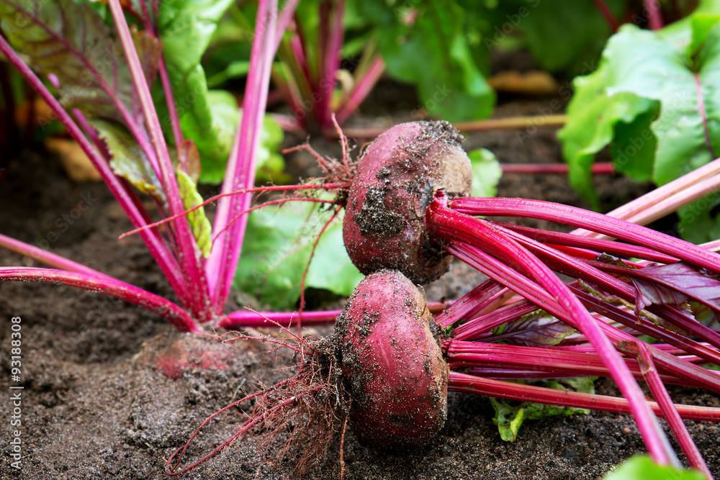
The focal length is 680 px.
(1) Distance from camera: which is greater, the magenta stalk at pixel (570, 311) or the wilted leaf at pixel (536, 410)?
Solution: wilted leaf
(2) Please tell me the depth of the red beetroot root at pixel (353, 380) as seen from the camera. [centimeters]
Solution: 25
